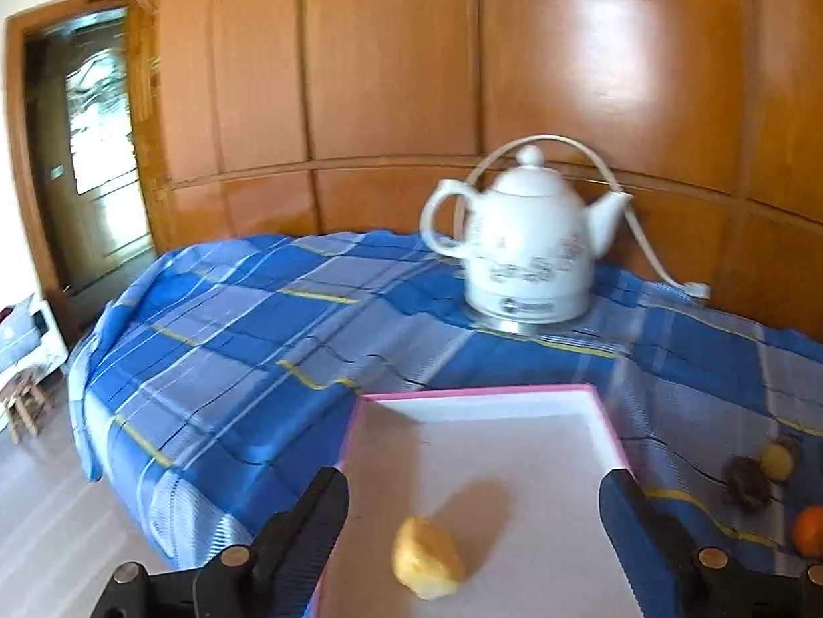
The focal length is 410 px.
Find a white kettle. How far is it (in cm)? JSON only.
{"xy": [533, 242], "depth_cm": 40.4}
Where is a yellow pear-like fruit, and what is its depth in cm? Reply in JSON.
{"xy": [426, 563], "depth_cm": 20.3}
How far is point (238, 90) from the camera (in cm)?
68.8
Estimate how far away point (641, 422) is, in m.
0.308
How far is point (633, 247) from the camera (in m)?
0.555
